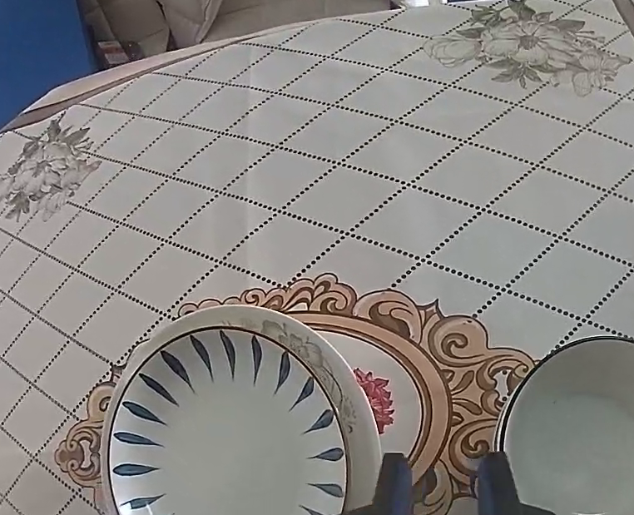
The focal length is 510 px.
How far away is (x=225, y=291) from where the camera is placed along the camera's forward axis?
410 mm

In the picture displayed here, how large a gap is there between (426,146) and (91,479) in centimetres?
39.9

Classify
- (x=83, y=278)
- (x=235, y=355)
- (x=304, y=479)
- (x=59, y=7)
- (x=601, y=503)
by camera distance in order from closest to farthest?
1. (x=601, y=503)
2. (x=304, y=479)
3. (x=235, y=355)
4. (x=83, y=278)
5. (x=59, y=7)

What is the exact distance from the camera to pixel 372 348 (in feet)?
1.18

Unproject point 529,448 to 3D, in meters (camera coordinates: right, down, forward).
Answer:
(0.118, 0.108, 0.256)

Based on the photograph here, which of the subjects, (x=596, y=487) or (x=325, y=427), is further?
(x=325, y=427)

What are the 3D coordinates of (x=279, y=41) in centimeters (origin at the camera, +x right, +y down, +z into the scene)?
(-5.1, -23.4, 52.0)

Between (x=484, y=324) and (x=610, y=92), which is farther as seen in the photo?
(x=610, y=92)

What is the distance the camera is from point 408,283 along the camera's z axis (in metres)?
0.37

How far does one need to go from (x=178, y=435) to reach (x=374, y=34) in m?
0.41

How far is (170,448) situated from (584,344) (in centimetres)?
28.6

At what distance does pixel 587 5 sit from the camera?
1.504ft

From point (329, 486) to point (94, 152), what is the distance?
0.43 metres

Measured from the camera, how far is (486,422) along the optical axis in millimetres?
318

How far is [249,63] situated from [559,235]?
14.09 inches

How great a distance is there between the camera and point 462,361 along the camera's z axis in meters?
0.34

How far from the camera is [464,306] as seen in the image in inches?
13.99

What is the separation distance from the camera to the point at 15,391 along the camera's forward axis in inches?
17.05

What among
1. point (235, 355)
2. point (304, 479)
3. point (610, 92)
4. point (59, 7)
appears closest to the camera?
point (304, 479)

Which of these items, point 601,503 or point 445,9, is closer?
point 601,503

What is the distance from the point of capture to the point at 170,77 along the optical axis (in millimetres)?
541

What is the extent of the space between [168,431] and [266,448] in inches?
3.13

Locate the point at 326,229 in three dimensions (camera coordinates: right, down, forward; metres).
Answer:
(0.007, -0.023, 0.409)
